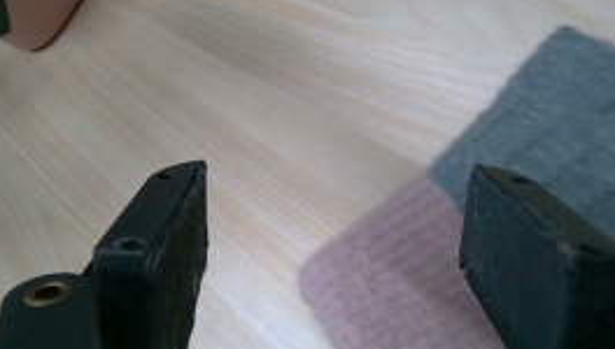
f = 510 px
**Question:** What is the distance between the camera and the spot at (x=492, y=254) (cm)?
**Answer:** 9.2

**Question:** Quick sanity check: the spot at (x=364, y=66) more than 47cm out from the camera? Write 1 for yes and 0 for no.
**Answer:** 0

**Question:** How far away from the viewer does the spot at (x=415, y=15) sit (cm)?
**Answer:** 19.5

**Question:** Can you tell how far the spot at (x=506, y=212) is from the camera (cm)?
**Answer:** 8.7

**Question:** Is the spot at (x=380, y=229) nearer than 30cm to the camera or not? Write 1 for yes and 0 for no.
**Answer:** 1

